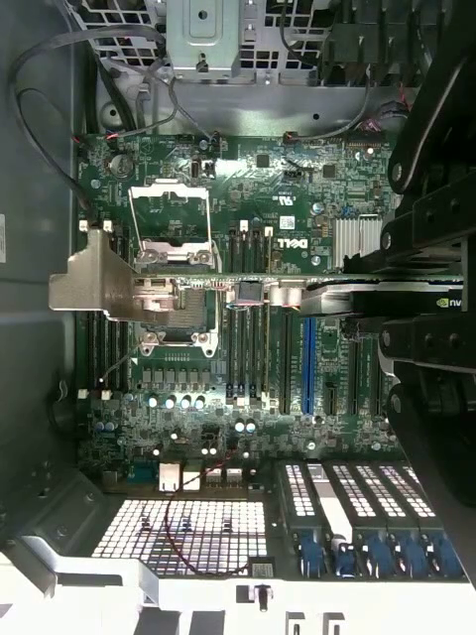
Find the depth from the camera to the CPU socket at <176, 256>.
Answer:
about 33.5cm
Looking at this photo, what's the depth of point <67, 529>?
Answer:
about 24.2cm
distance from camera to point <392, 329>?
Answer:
about 10.6cm
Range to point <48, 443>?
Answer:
about 30.4cm
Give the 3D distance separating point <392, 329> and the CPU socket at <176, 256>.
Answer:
about 25.5cm
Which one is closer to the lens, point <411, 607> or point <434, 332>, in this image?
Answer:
point <434, 332>
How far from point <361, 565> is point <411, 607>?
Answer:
about 3.6cm
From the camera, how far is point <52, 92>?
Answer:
about 29.4cm
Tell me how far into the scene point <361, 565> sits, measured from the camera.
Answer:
about 23.2cm
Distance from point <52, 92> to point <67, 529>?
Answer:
about 31.2cm
